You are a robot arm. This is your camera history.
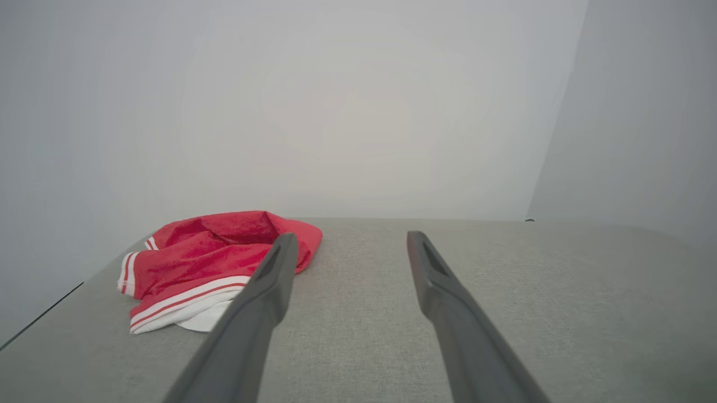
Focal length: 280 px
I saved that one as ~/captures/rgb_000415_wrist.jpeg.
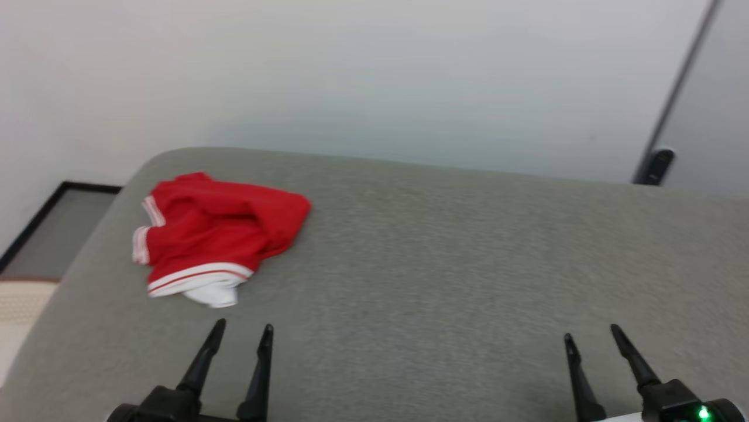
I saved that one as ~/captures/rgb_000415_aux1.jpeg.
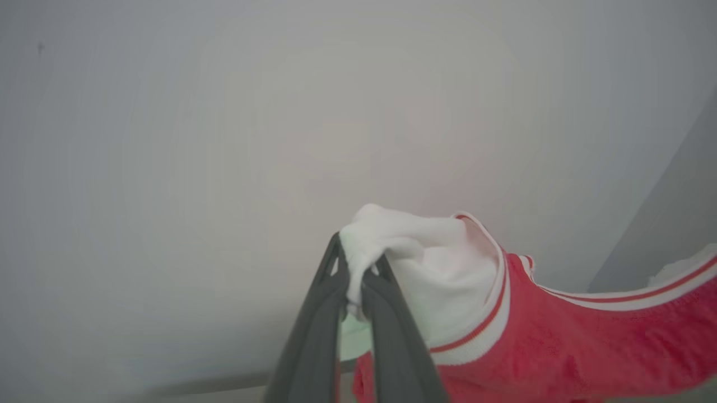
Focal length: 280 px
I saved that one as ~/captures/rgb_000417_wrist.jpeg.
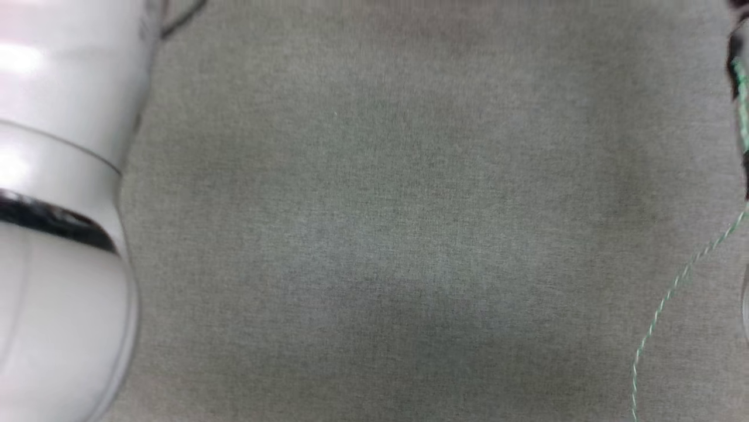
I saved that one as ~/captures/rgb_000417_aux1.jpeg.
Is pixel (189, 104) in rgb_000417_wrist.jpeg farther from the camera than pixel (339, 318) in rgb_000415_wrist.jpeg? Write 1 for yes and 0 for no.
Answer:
0
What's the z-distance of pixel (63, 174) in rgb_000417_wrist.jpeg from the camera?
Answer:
27.3 centimetres
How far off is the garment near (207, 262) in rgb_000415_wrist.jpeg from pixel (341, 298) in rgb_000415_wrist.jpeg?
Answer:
16.3 centimetres
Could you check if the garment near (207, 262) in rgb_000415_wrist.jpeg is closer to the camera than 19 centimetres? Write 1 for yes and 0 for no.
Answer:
0
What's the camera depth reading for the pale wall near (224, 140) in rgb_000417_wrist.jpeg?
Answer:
26.4 centimetres
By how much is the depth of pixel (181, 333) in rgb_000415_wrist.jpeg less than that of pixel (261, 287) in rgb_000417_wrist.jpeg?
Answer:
10.9 centimetres
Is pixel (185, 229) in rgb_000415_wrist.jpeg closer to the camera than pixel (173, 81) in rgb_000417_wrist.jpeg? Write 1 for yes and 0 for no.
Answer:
0
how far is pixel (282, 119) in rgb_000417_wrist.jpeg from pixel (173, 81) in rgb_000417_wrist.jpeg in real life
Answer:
9.8 centimetres
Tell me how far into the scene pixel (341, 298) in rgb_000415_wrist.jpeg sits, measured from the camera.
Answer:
31.5 centimetres
